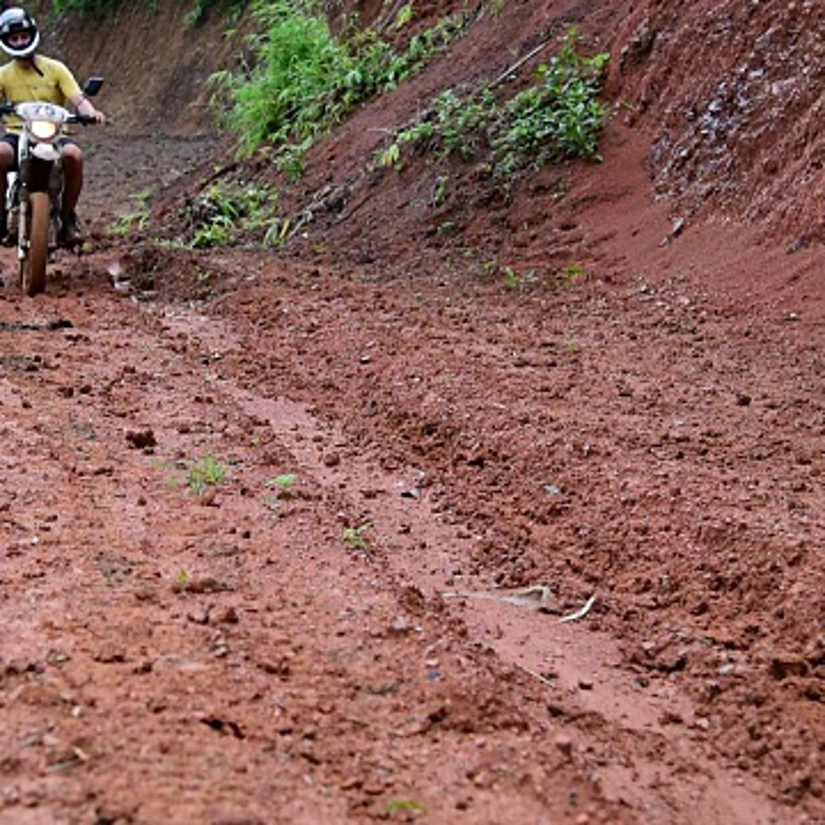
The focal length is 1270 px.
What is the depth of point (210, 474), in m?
4.938
